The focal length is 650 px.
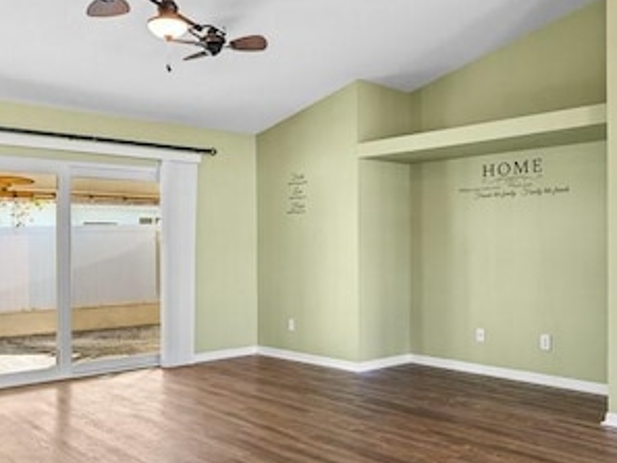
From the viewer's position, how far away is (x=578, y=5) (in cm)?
567

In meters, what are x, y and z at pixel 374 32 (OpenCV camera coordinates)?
(0.55, -1.70, 5.61)

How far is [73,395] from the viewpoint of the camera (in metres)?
5.45

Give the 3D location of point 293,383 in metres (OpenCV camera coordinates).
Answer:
(-0.15, 1.42, 6.06)

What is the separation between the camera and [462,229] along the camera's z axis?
6.76m

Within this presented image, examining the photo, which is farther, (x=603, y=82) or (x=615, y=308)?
(x=603, y=82)

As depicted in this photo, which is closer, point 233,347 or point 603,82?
point 603,82

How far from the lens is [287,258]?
7.35m

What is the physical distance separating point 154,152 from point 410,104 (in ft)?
9.22

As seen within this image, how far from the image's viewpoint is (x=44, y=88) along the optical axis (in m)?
5.59

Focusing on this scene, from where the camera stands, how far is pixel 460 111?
6704 mm

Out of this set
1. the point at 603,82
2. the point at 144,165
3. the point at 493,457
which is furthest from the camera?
the point at 144,165

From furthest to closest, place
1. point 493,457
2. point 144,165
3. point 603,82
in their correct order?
1. point 144,165
2. point 603,82
3. point 493,457

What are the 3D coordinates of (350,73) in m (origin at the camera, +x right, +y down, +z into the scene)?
(0.39, -1.55, 6.42)

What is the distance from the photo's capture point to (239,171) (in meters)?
7.56

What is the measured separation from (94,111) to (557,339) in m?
4.85

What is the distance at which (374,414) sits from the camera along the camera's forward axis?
4991mm

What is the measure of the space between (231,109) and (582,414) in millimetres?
4299

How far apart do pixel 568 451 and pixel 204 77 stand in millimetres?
4199

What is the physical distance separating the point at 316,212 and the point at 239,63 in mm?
1907

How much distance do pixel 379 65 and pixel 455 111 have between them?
100 cm

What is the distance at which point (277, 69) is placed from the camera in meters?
6.05

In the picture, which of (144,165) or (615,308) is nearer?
(615,308)
